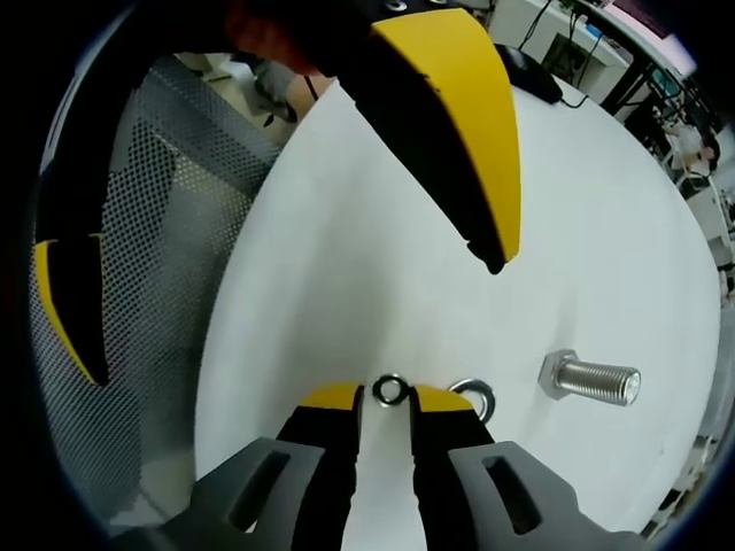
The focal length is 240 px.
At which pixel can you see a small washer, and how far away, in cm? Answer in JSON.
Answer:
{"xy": [391, 389], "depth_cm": 12.3}

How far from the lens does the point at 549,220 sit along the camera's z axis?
13.8 cm

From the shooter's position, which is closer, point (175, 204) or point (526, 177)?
point (175, 204)

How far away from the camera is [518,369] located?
12.2 cm

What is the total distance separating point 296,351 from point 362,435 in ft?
0.200

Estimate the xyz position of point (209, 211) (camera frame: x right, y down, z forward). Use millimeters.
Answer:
(-118, -49, 139)

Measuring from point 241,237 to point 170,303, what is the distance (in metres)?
0.072

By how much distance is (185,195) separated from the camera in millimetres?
120

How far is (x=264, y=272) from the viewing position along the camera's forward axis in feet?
0.448

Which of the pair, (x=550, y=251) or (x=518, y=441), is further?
(x=550, y=251)

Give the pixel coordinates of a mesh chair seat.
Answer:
[151, 288]

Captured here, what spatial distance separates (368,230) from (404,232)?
0.070 feet

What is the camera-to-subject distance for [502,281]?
132 millimetres

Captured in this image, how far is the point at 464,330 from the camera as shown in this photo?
12.8 centimetres

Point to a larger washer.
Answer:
(473, 396)

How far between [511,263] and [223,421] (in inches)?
8.44

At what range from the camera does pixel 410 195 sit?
14.2 cm

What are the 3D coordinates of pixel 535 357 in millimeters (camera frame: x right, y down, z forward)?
(99, 47, 123)

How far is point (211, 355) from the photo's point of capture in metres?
0.128
